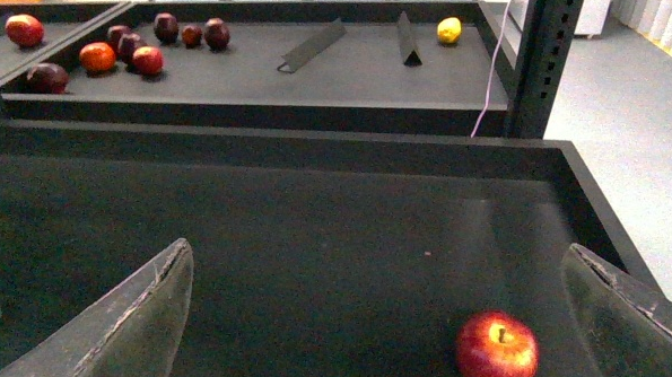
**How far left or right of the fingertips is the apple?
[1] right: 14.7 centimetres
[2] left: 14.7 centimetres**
[1] right: 14.7 centimetres

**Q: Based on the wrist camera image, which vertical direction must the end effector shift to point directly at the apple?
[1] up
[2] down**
[2] down

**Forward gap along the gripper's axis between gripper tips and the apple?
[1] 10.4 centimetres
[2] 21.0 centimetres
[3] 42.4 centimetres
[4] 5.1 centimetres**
[2] 21.0 centimetres

